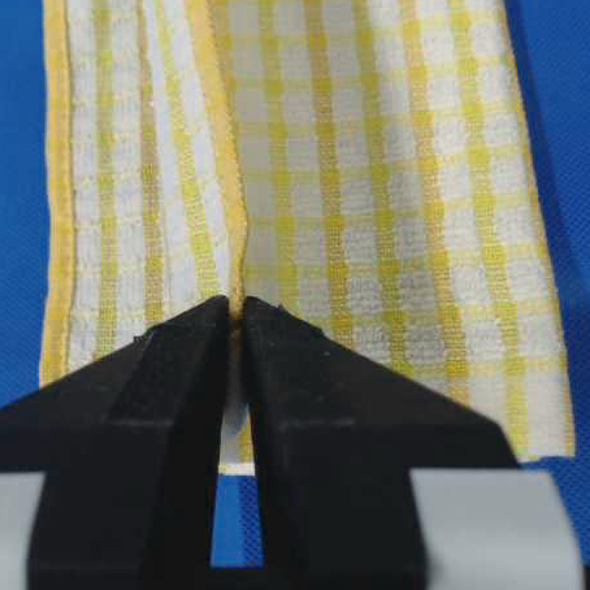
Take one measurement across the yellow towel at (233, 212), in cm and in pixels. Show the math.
Physical size: about 11.9 cm
Edges: (52, 212), (538, 212)
Size in pixels = 538 - 52 = 486 px
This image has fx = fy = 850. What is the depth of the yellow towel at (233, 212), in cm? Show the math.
Distance from the camera = focal length * physical size / size in pixels = 850 * 11.9 / 486 = 20.8 cm
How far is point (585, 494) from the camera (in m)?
0.188
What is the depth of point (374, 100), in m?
0.214
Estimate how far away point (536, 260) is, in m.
0.194
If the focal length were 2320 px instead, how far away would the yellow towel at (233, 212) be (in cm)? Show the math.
Distance from the camera = focal length * physical size / size in pixels = 2320 * 11.9 / 486 = 56.8 cm
